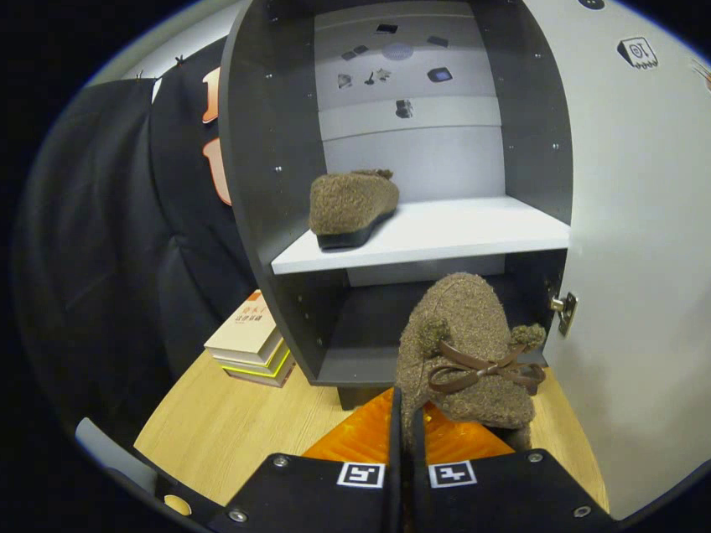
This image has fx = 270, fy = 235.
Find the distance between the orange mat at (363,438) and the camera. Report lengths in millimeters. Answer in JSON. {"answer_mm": 88}
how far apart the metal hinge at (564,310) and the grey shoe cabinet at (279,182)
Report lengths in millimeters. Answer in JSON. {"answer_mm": 366}
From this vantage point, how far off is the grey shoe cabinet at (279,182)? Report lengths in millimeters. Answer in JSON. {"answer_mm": 310}
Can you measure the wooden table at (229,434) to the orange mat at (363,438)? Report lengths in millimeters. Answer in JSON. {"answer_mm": 443}
